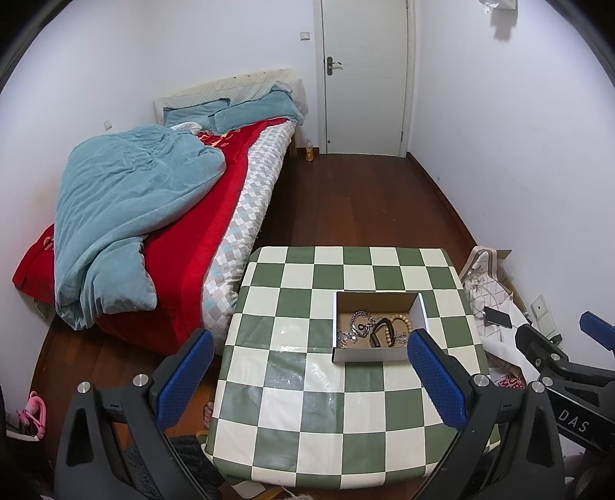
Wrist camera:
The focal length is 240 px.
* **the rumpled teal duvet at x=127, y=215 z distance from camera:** 527 mm
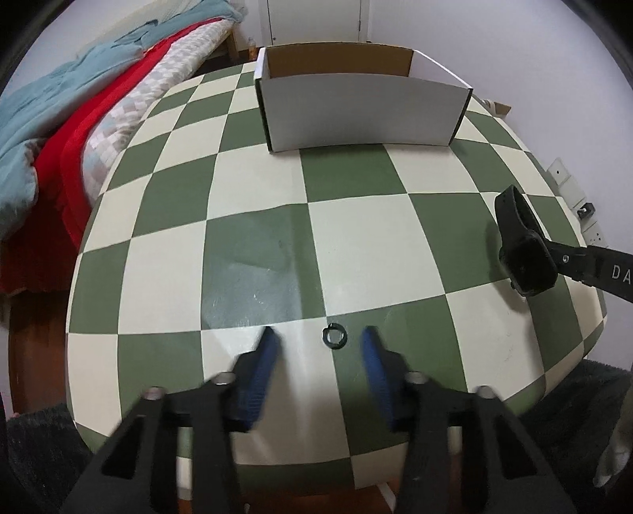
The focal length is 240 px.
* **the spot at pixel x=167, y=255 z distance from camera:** 149 mm
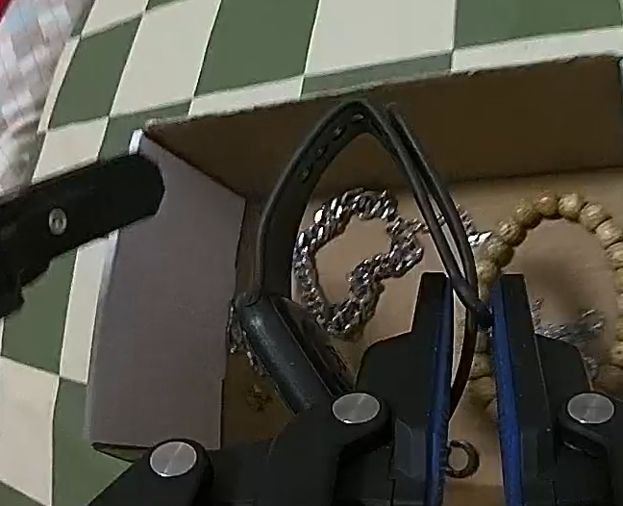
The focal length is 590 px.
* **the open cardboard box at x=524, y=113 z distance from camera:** 165 mm
